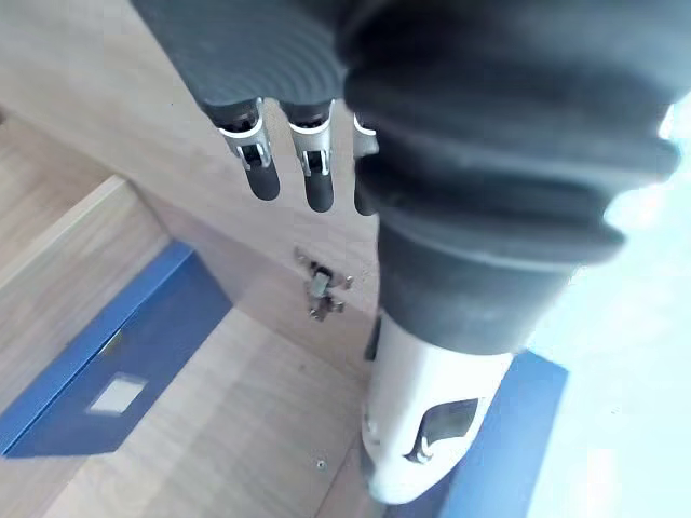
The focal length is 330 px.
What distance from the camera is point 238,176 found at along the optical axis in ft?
0.848

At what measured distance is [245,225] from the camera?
30.9cm

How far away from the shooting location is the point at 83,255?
0.359 meters

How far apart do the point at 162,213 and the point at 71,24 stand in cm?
19.8

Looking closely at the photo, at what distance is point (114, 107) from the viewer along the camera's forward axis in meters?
0.276

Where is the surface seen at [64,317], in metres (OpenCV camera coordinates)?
(-0.329, 0.055, 0.371)

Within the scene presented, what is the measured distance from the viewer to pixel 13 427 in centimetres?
34.4

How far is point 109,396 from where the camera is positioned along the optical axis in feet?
1.451

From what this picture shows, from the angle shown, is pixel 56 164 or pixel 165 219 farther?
pixel 56 164

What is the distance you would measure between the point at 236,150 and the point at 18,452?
0.454m

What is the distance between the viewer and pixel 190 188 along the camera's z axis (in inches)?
12.29

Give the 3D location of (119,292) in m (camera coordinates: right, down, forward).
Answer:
(-0.296, 0.030, 0.413)

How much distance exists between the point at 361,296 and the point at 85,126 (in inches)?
12.74

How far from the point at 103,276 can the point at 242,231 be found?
0.208 meters

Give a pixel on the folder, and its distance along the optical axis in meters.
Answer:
[120, 355], 0.423 meters

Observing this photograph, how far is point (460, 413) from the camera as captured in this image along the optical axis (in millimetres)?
82

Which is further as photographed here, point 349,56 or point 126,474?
point 126,474
